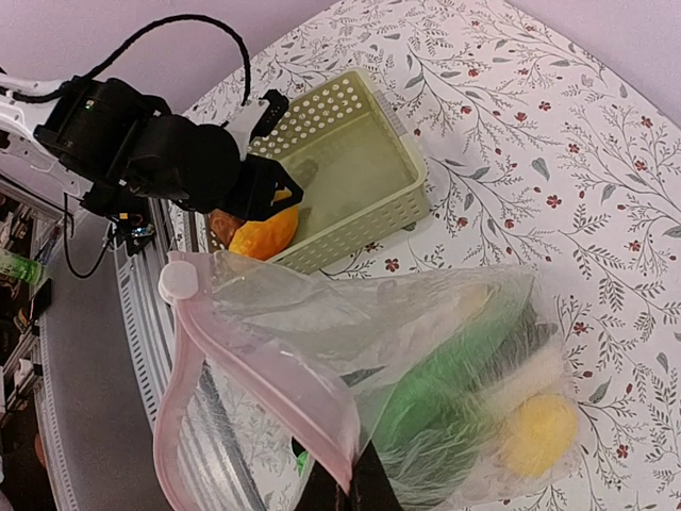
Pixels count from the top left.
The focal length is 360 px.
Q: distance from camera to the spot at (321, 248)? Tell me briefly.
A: I'd say 38.4 centimetres.
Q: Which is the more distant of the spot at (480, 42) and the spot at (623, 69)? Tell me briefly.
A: The spot at (480, 42) lies farther out.
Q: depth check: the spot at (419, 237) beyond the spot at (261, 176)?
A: Yes
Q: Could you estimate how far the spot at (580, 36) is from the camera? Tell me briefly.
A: It's about 40.1 centimetres away.
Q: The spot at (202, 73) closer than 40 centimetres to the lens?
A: No
